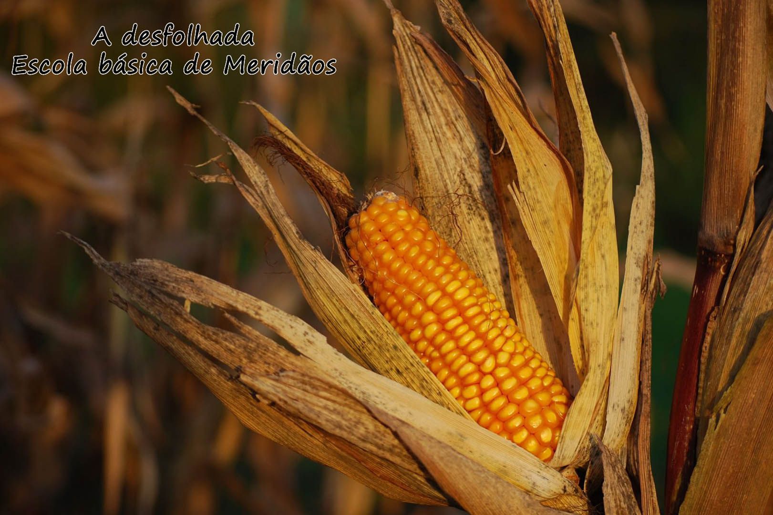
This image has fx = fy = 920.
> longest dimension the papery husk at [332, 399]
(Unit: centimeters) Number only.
24.9
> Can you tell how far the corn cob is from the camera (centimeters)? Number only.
42.7
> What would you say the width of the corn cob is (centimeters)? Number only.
4.4
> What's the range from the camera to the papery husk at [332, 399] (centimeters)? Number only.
39.7
